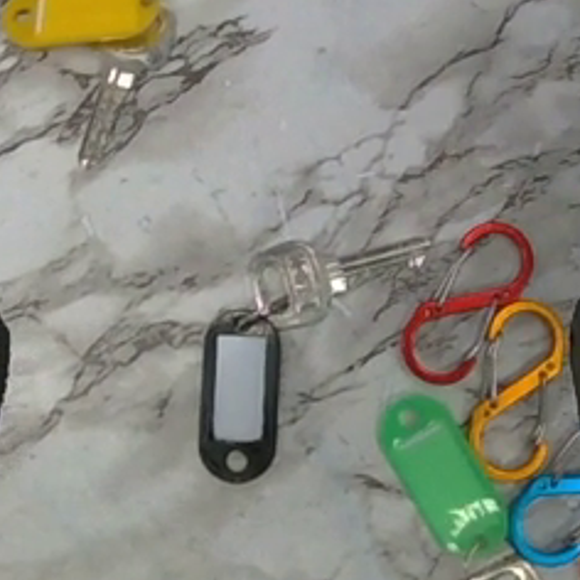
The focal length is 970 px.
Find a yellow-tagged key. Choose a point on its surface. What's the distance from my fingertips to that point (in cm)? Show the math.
Where the fingertips would meet: at (289, 322), depth ~ 14.9 cm
Yellow-tagged key: at (111, 6), depth ~ 28.3 cm
Forward = object depth - fingertip depth = 28.3 - 14.9 = 13.4 cm
Right of the fingertips ~ -5.9 cm
Down from the fingertips ~ -7.6 cm
Distance = sqrt(forward**2 + right**2 + down**2) = sqrt(13.4**2 + (-5.9)**2 + (-7.6)**2) = 16.5 cm
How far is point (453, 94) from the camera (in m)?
0.289
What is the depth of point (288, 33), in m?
0.292
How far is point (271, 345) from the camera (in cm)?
27.6
